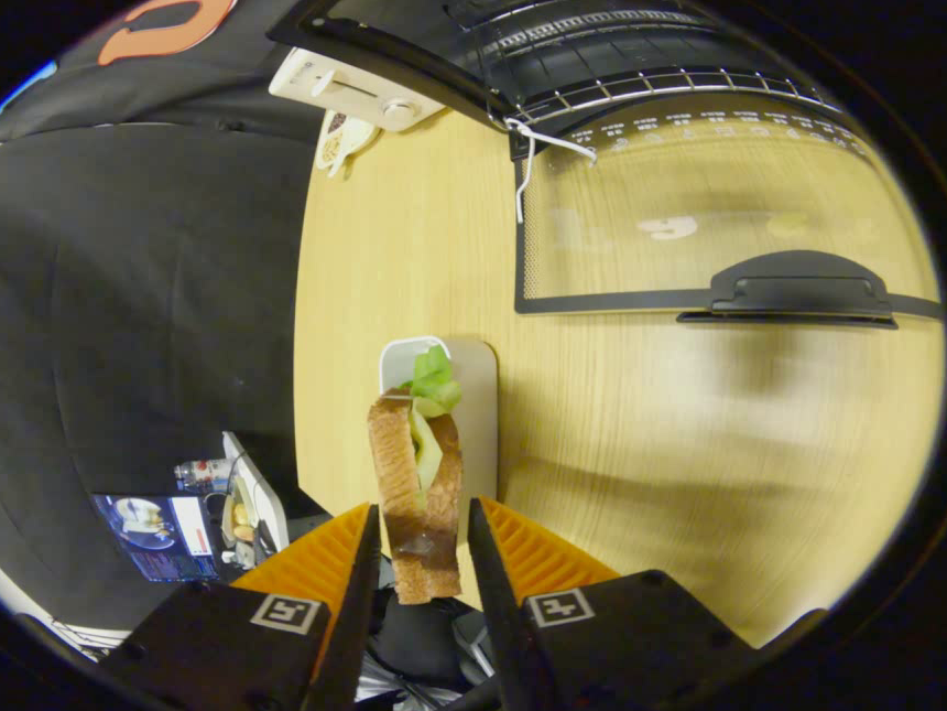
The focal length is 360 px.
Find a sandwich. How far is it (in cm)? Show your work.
Position in the image: (410, 495)
Edge pixels: (376, 475), (461, 474)
Span in the image = sqrt((461 - 376)^2 + (475 - 474)^2) = 85 px
True span ≈ 3.1 cm
Depth = focal length * true span / span in the image = 360 * 3.1 / 85 = 13.1 cm
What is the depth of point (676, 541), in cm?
13.1
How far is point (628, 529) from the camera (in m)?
0.156
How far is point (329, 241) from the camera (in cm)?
43.6
